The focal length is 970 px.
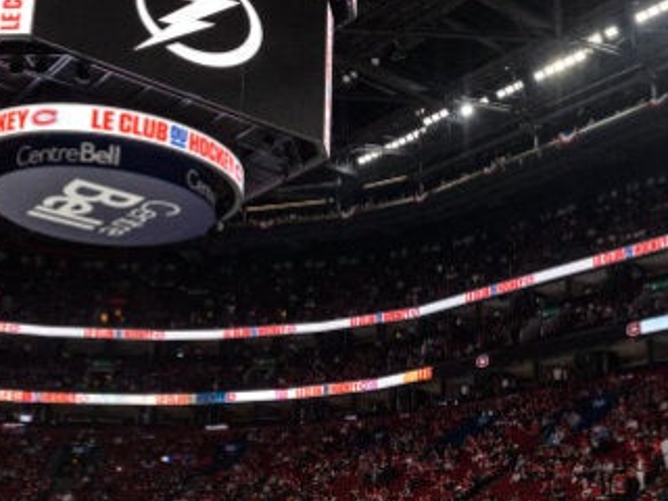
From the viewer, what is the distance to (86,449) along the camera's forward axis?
4592 centimetres

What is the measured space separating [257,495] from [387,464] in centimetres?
547

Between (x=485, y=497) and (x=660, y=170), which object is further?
(x=660, y=170)

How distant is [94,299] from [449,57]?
2842cm

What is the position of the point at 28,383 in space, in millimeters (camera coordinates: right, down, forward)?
(-14093, 6139, 46620)

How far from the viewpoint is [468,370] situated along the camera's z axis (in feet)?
129

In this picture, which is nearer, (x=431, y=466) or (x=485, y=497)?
(x=485, y=497)

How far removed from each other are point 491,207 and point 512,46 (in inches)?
777

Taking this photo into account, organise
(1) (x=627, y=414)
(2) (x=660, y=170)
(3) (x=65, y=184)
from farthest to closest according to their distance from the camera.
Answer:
1. (2) (x=660, y=170)
2. (1) (x=627, y=414)
3. (3) (x=65, y=184)

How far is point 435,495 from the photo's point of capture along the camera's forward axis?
32.4 m

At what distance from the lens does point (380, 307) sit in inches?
1768

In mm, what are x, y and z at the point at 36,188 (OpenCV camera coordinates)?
(-4048, -848, 13714)

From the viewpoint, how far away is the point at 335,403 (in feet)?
159

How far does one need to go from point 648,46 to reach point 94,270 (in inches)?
1339

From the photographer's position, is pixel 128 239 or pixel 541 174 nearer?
pixel 128 239

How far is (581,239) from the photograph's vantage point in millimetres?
39497

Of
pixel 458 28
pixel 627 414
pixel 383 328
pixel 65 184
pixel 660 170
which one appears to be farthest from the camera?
pixel 383 328

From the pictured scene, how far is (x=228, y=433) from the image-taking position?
4737cm

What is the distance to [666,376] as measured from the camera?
32753mm

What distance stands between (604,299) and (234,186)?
2653cm

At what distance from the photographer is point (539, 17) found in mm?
25439

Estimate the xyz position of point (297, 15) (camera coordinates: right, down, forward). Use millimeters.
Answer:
(-518, -3392, 14047)

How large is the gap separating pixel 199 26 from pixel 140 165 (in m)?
2.02
